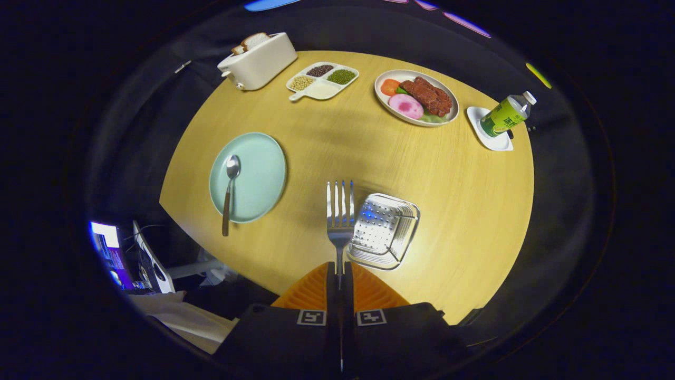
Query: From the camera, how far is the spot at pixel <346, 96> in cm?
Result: 34.1 cm.
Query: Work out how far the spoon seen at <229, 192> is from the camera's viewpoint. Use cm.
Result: 31.6 cm.
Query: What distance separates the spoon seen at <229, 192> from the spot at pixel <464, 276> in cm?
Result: 54.2 cm.
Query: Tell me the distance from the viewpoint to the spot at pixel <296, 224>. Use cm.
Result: 30.8 cm.
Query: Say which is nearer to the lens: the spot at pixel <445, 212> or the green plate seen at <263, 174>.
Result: The spot at pixel <445, 212>.
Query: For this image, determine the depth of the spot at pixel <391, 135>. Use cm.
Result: 31.6 cm.
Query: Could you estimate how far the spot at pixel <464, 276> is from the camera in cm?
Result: 25.8 cm.
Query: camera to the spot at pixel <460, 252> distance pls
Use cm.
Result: 26.7 cm.
